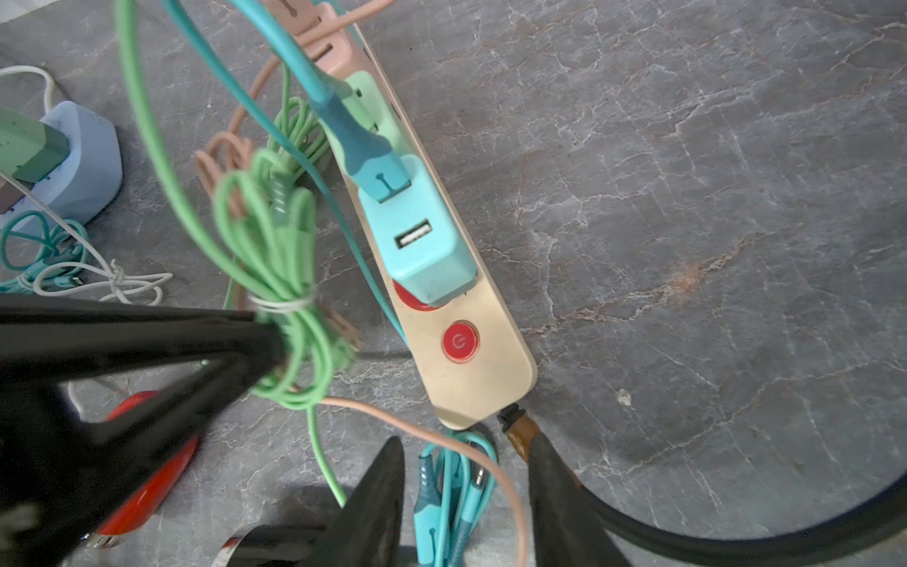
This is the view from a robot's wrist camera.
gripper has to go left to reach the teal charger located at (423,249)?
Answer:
yes
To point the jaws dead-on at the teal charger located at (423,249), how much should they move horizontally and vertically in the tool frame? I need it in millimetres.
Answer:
11 millimetres left, 53 millimetres up
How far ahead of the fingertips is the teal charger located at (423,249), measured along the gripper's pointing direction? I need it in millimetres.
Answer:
23 millimetres
